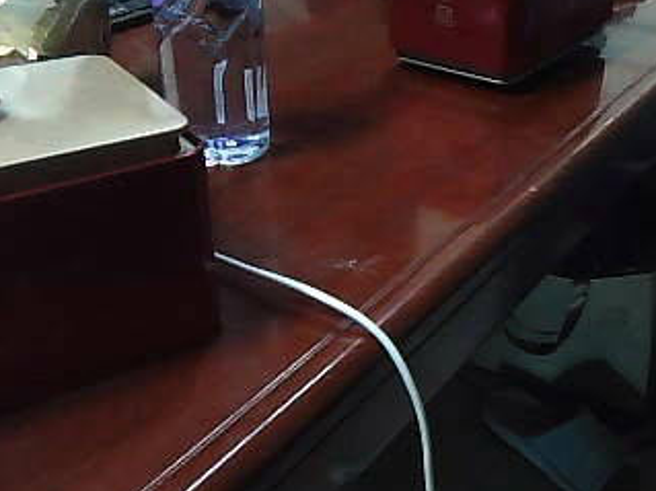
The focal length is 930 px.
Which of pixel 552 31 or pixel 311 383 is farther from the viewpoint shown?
pixel 552 31

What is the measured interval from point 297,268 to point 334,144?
0.132m

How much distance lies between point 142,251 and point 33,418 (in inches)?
2.69

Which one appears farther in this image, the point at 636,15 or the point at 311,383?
the point at 636,15

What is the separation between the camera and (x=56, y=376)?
0.339 m

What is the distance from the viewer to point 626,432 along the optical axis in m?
1.359

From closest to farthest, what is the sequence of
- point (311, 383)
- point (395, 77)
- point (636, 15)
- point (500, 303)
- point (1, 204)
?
point (1, 204) < point (311, 383) < point (500, 303) < point (395, 77) < point (636, 15)

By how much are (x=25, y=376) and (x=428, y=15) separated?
0.366 meters

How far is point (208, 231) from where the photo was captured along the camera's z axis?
35.0cm

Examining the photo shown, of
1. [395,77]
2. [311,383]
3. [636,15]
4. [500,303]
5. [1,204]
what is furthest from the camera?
[636,15]

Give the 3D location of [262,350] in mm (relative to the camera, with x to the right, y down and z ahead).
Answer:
(-25, 41, 364)

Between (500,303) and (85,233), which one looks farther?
(500,303)

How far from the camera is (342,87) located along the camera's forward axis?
61.3 cm

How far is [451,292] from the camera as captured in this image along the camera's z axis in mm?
415

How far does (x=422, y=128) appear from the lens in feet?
1.802

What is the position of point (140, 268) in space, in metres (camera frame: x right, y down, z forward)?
(-0.066, 0.008, 0.337)

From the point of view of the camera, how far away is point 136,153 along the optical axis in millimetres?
320

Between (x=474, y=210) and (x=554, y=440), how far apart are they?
3.062 feet

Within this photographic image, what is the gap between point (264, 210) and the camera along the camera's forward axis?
0.465 m

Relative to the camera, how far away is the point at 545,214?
486 mm

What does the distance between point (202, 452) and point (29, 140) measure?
118 millimetres

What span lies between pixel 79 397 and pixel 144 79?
0.334 metres

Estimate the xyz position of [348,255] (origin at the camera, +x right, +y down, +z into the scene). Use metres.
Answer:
(0.009, 0.005, 0.426)
